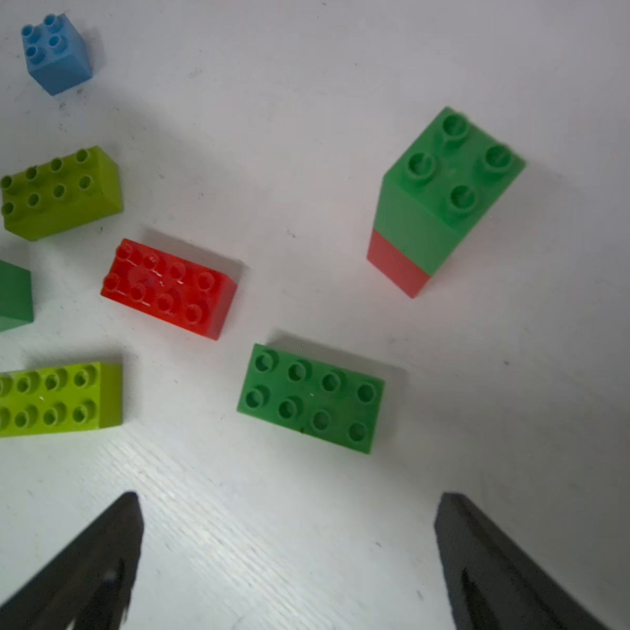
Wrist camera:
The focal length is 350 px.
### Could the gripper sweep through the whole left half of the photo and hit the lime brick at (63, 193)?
yes

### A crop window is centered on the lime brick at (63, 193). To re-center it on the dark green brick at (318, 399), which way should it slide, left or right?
right

